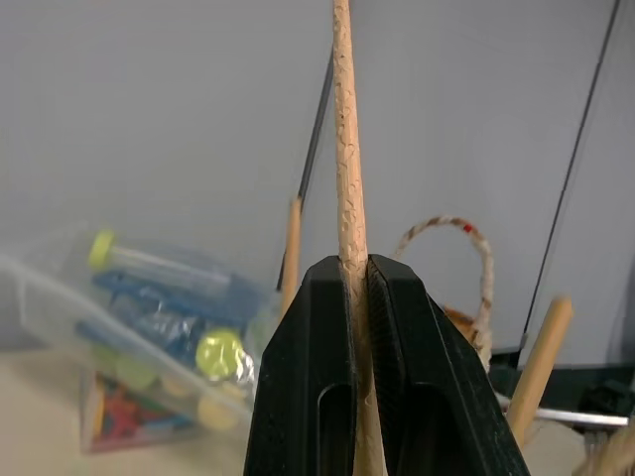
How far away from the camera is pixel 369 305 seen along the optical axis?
83 millimetres

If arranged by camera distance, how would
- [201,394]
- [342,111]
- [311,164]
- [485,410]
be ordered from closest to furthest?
1. [485,410]
2. [342,111]
3. [201,394]
4. [311,164]

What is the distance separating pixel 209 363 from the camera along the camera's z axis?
0.947 feet

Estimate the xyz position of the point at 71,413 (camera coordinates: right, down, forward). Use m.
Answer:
(-0.223, 0.157, 0.350)

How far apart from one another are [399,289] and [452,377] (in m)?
0.019

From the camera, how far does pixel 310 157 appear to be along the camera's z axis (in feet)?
2.511

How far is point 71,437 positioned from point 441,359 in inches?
14.75

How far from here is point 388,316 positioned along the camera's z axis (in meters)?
0.069

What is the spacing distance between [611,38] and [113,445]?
123.3 cm

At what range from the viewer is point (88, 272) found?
1.047 ft

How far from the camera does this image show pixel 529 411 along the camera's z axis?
4.98 inches

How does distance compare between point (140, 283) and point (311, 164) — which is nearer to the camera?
point (140, 283)

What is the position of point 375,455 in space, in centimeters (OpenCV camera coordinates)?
(1.2, 4.5, 8.0)

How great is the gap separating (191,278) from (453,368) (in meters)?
0.341

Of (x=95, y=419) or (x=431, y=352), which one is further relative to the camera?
(x=95, y=419)

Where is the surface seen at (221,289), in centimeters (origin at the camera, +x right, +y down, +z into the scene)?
(-9.4, 4.8, 38.3)

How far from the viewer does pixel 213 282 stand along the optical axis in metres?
0.386

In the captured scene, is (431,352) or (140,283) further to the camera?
(140,283)

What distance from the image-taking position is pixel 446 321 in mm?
71

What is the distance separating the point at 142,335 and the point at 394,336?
0.903 ft

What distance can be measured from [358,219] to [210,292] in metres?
0.297

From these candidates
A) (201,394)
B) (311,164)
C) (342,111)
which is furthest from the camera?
(311,164)

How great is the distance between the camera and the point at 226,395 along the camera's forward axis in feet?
0.934
